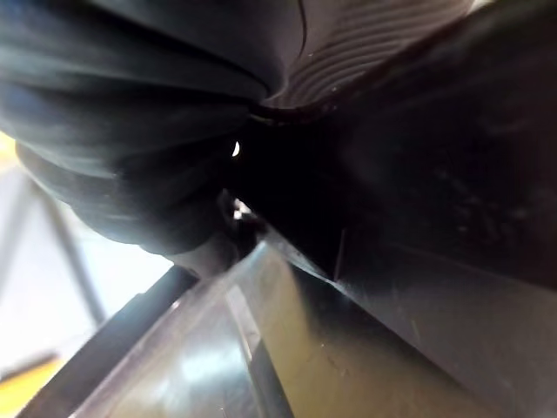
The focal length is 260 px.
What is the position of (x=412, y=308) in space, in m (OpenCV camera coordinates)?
(0.035, 0.022, 0.066)

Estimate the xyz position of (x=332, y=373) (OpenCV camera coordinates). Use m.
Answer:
(0.017, 0.045, 0.077)

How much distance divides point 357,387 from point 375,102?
7.4 cm

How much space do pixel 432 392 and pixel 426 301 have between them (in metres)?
0.020

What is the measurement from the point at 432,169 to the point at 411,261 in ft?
0.081

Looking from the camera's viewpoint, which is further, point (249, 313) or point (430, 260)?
point (249, 313)

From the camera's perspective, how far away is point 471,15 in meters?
0.034

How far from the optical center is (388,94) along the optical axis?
2.44 inches

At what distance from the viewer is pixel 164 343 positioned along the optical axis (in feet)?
0.266

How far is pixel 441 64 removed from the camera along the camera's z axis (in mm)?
53

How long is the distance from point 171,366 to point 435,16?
0.138 m

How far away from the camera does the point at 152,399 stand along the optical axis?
75 mm

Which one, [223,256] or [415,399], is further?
[223,256]

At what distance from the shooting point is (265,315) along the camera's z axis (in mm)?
97

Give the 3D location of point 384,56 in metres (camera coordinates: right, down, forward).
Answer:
(0.037, -0.055, 0.088)

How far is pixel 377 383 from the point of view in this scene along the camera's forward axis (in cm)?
6.8

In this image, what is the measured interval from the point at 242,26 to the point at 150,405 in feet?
0.308

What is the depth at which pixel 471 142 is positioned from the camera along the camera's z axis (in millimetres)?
60

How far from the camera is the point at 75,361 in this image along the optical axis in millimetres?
73

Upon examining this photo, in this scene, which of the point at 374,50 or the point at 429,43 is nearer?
the point at 429,43

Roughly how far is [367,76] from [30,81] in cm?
6.4
